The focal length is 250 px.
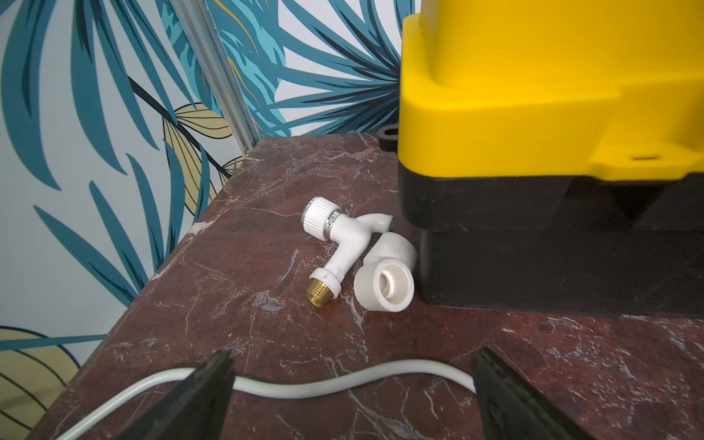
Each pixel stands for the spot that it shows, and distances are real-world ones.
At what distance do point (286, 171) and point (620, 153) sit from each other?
0.339 metres

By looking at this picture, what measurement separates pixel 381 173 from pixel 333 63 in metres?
0.191

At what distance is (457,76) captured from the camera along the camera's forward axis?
3.29 inches

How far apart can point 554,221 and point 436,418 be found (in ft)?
0.411

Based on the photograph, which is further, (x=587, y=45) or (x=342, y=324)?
(x=342, y=324)

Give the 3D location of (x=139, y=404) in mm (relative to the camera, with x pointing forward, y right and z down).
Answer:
(177, -152, 125)

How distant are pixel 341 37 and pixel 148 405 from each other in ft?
1.435

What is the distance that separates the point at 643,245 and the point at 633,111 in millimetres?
78

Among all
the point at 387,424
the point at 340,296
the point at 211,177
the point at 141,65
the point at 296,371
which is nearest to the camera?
the point at 387,424

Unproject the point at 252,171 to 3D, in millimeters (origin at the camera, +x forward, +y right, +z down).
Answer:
(376, -150, -69)

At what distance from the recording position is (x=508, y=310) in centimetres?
18.2

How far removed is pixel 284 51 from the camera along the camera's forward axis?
15.10 inches

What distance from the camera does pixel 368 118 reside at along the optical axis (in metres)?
0.429

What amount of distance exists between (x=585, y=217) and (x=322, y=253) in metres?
0.195

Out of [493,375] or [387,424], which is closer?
[493,375]

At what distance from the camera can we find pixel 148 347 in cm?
20.6

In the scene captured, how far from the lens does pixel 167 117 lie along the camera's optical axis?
0.337 m

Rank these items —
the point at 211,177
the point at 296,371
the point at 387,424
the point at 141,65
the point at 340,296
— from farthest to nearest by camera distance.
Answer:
the point at 211,177
the point at 141,65
the point at 340,296
the point at 296,371
the point at 387,424

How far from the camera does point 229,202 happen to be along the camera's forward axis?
0.331m

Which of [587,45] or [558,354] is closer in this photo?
[587,45]

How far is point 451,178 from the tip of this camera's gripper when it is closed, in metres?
0.075

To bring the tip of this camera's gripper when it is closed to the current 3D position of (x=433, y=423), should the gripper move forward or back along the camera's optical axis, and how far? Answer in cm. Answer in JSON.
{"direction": "forward", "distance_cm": 5.3}

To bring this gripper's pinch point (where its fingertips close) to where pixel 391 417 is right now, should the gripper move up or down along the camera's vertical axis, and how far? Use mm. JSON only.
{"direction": "down", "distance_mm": 65}

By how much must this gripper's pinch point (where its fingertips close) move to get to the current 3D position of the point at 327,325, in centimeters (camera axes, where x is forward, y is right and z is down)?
(10.3, -1.9, 2.9)

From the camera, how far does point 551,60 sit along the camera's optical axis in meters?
0.076

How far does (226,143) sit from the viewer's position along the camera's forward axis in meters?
0.448

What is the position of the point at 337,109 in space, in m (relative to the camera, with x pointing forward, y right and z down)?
(0.426, -0.022, -0.178)
